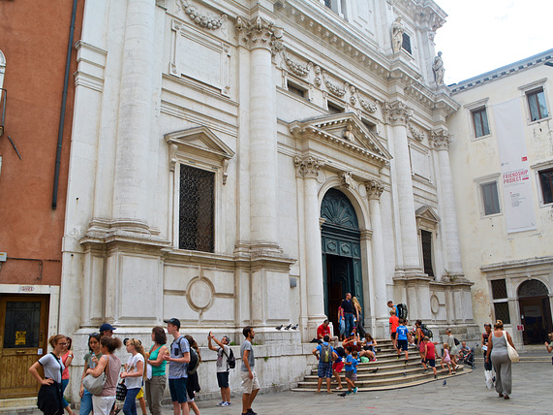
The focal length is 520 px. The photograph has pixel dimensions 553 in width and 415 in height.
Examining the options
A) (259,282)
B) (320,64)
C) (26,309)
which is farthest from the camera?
(320,64)

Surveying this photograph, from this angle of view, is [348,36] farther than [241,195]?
Yes

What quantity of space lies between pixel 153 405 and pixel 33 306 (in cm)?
486

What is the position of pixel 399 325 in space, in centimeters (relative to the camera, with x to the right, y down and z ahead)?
(395, 378, 1674)

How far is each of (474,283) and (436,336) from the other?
17.4 feet

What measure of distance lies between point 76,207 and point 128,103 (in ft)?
9.21

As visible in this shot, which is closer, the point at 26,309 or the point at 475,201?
the point at 26,309

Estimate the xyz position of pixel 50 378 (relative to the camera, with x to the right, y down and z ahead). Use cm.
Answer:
(-302, 229, 710)

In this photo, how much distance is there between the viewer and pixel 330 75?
20082mm

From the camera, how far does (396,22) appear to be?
78.9 ft

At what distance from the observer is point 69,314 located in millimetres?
11317

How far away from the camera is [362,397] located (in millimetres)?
12059

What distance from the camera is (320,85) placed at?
1942 centimetres

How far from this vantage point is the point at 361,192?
65.7ft

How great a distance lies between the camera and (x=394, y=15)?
25.1 meters

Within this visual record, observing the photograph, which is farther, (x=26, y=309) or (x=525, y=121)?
(x=525, y=121)

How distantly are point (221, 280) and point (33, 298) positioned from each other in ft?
15.7

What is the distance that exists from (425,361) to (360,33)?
45.0ft

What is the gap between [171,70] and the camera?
1457cm

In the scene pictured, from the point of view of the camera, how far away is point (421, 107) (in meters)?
25.2

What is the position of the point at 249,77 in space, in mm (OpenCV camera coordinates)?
(-856, -4128, 16634)

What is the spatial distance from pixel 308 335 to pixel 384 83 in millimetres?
12244

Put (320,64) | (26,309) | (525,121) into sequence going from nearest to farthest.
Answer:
(26,309) → (320,64) → (525,121)
